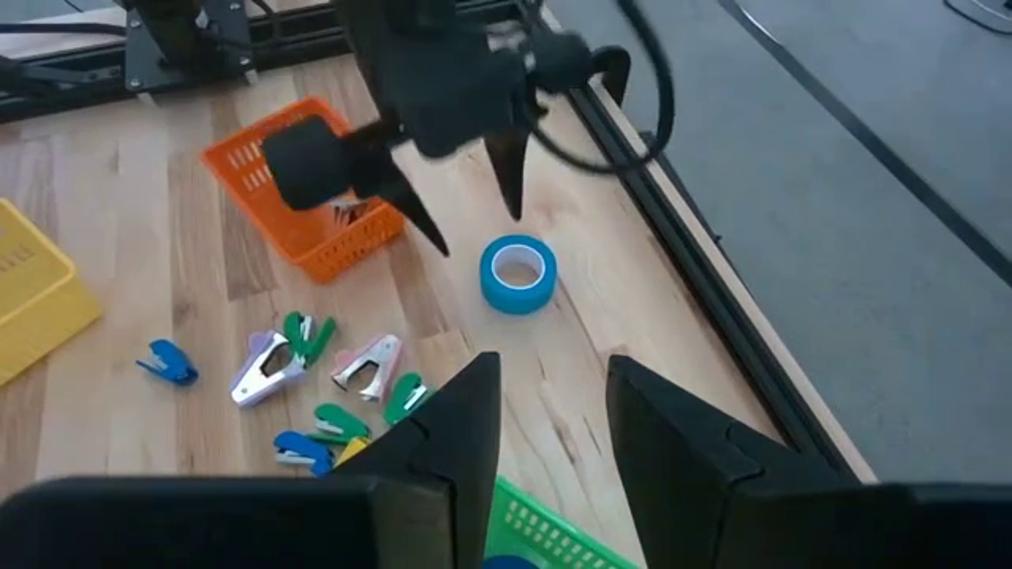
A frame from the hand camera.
I'm about to grab the roll. How wide is it? In inches, please.
2.4
